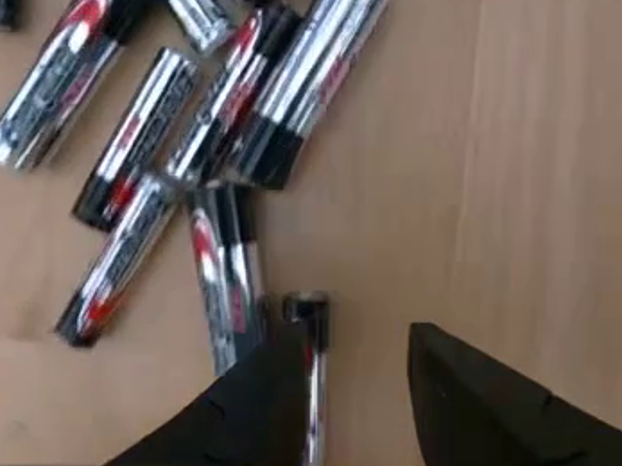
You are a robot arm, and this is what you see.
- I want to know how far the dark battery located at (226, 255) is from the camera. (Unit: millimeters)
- Around 119 millimeters.
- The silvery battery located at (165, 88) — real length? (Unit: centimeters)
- Around 4.2 centimeters.
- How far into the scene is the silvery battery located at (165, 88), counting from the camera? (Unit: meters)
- Around 0.121 meters.
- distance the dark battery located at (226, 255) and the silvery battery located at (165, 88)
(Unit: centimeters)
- Around 3.7 centimeters.
